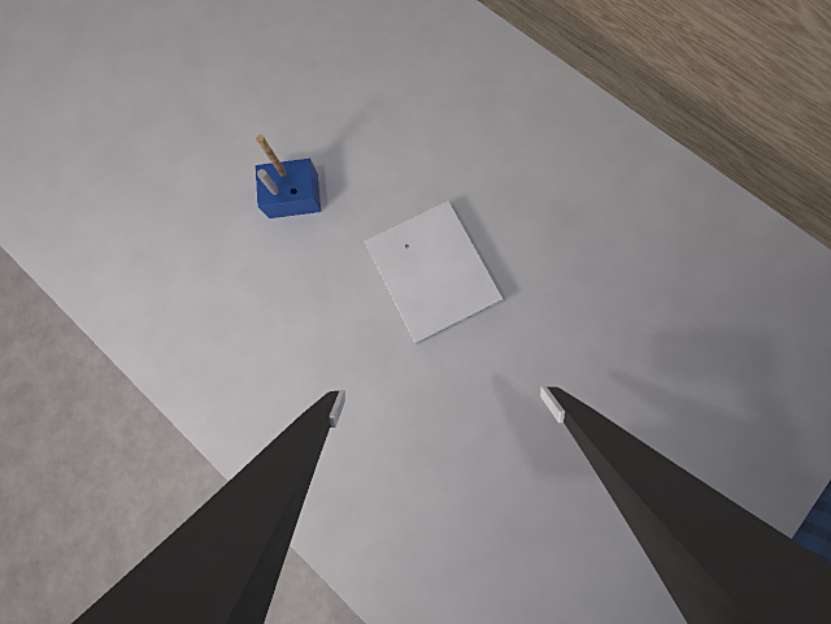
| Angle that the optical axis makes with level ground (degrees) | 80° |
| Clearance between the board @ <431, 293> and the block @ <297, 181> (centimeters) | 6.7 cm |
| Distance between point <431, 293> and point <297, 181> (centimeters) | 18.8 cm |
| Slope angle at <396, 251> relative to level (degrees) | 0° |
